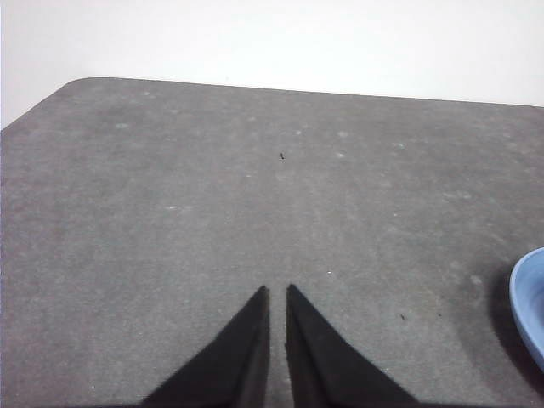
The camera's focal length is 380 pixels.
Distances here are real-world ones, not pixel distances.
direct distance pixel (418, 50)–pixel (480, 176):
32.0 cm.
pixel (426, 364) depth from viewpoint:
24.5 cm.
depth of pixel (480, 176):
48.2 cm.
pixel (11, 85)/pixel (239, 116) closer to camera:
Pixel (239, 116).
